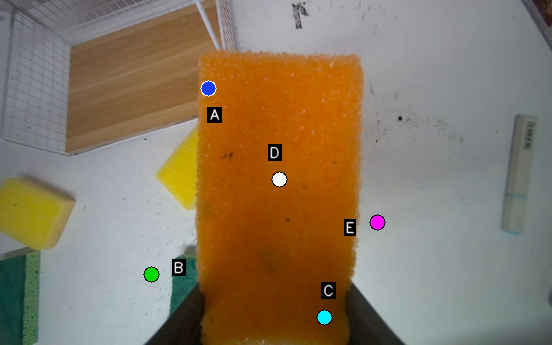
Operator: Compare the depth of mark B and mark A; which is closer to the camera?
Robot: The nearer one is mark A.
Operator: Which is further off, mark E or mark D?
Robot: I think mark E.
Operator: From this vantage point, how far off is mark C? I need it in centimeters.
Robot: 7.6cm.
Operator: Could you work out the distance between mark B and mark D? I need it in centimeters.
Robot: Somewhere around 28.4cm.
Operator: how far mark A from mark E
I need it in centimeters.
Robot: Approximately 23.7cm.
